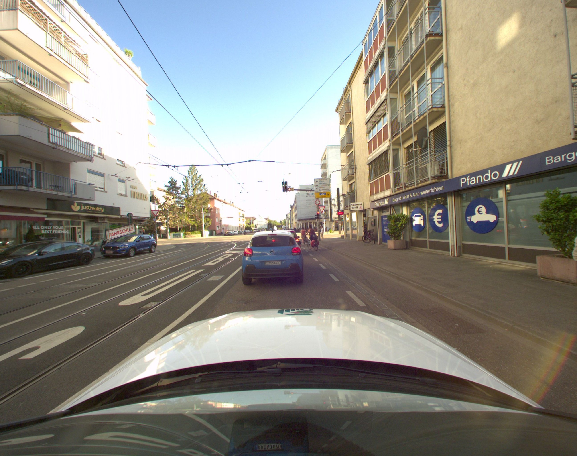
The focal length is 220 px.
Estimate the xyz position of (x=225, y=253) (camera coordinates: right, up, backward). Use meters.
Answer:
(-4.33, -1.74, -14.00)

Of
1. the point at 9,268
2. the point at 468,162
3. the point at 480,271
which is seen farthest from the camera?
the point at 9,268

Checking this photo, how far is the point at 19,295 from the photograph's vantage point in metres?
5.72

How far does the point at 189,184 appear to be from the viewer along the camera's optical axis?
2258 inches

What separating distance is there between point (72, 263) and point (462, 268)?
17.2 metres

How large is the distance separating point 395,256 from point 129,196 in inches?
942

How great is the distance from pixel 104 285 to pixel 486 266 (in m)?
11.2

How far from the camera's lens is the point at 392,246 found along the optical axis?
11.4 m

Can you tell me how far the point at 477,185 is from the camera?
704 cm

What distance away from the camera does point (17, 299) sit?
214 inches

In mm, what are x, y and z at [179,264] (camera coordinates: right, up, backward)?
(-5258, -1722, -10062)

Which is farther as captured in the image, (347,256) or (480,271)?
(347,256)

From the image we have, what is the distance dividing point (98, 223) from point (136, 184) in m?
5.08

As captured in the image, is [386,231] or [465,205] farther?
[386,231]

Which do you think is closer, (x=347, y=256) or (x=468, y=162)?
(x=468, y=162)

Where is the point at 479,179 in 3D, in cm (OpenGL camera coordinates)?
(574, 144, -661)

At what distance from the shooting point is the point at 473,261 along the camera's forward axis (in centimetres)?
705

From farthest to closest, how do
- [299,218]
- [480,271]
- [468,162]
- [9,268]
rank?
[299,218], [9,268], [468,162], [480,271]

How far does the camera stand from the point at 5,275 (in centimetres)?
867

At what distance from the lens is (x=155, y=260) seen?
39.3 feet

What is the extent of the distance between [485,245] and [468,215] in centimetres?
114

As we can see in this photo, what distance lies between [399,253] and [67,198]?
20337 mm

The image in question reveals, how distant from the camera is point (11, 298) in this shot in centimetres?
548
